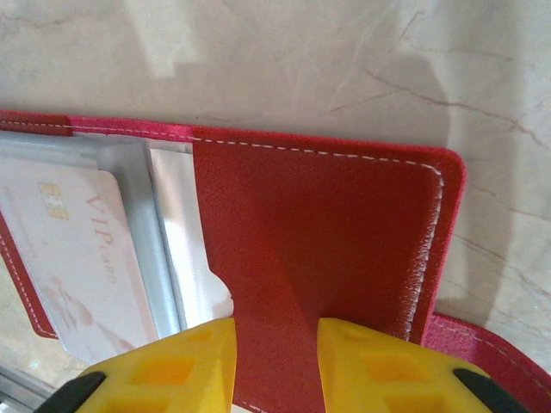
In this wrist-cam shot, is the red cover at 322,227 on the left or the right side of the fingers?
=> Going by the photo, right.
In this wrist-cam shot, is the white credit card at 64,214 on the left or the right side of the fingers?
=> Going by the photo, left.
